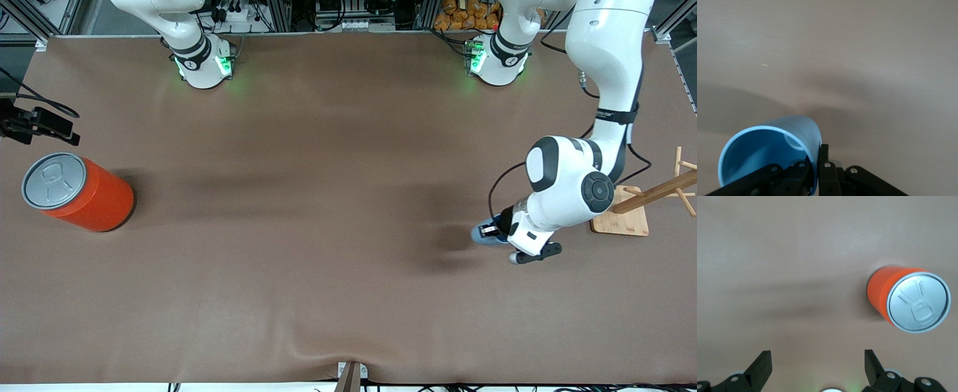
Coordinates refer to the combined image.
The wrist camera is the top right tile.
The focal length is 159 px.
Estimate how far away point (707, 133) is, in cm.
25.2
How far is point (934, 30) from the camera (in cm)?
28.1
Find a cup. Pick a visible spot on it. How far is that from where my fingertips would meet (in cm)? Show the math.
Where the fingertips would meet: pixel (818, 159), depth ~ 16.4 cm
Cup: pixel (765, 149), depth ~ 17.9 cm
Forward = object depth - fingertip depth = 17.9 - 16.4 = 1.5 cm
Right of the fingertips ~ -6.1 cm
Down from the fingertips ~ -0.6 cm
Straight-line distance = sqrt(forward**2 + right**2 + down**2) = sqrt(1.5**2 + (-6.1)**2 + (-0.6)**2) = 6.3 cm
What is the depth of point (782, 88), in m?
0.257
